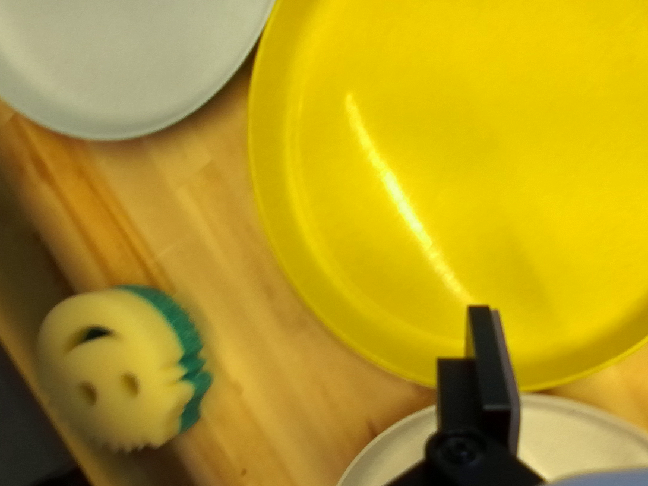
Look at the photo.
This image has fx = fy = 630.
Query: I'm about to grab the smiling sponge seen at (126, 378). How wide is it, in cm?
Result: 10.1 cm.
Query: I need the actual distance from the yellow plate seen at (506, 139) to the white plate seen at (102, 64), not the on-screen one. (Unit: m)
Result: 0.249 m.
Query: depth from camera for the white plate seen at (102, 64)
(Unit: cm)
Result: 38.0 cm.
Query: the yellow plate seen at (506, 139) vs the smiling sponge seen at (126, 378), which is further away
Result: The smiling sponge.
